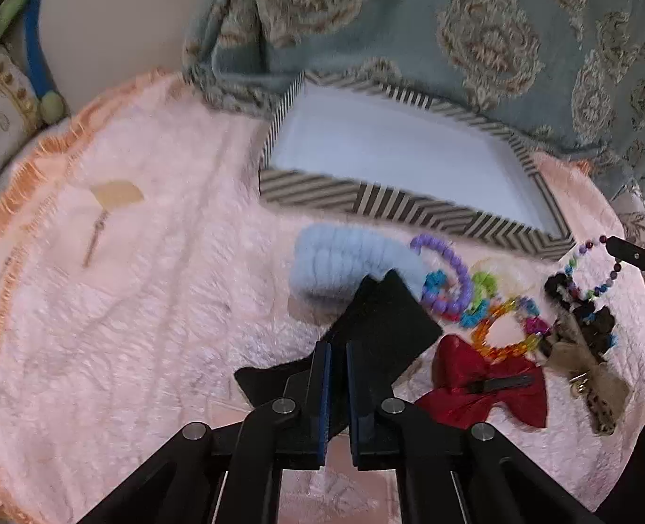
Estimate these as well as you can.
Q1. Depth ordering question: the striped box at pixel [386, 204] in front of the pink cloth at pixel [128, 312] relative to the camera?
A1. No.

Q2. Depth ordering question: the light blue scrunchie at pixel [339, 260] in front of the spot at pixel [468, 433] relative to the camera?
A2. No.

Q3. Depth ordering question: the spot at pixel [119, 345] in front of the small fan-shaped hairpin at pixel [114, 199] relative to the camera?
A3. Yes.

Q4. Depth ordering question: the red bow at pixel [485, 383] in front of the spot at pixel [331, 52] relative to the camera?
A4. Yes.

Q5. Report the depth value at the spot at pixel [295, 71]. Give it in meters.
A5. 0.345m.

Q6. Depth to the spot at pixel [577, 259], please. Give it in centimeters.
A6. 26.1cm.

